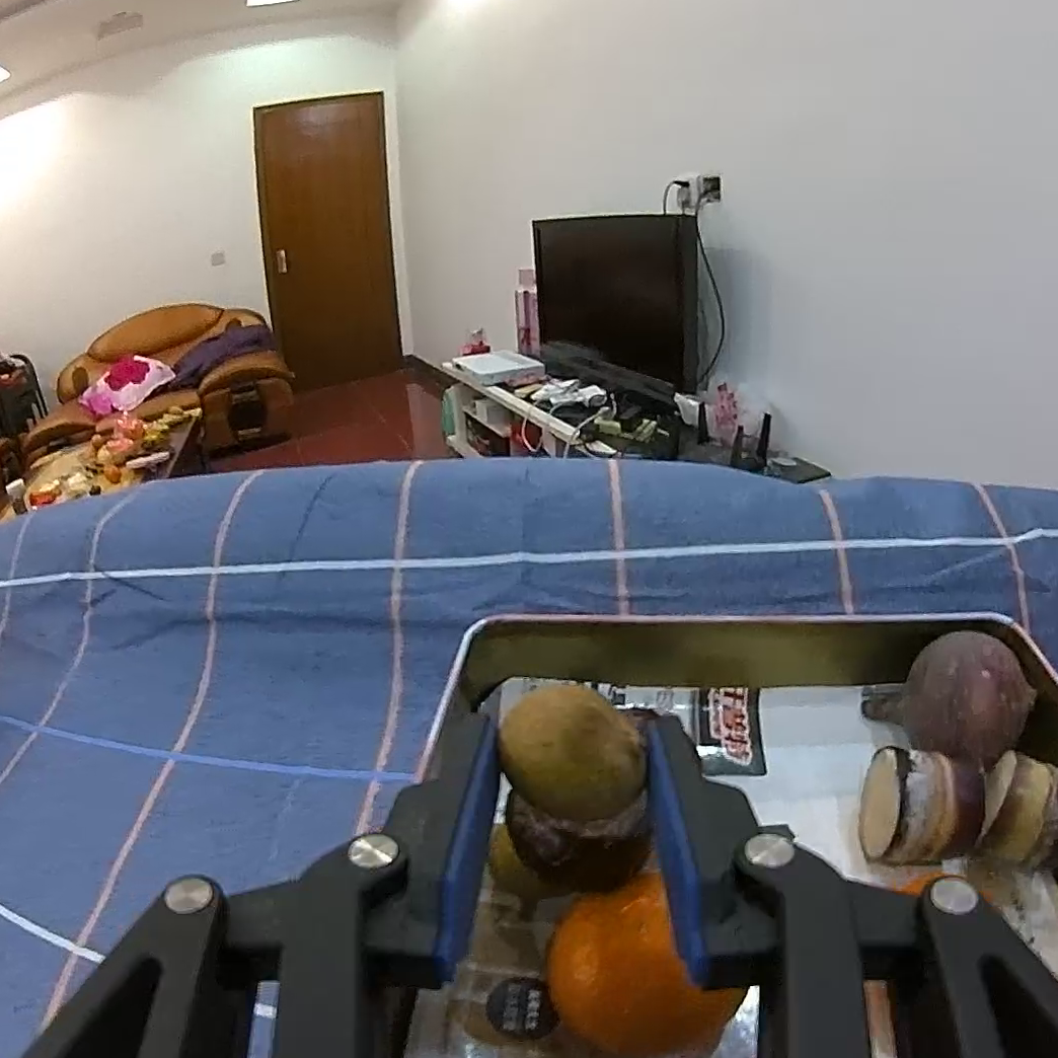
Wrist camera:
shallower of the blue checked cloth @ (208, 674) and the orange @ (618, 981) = The orange.
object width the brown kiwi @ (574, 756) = 2.8cm.
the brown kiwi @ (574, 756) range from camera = 10.7cm.
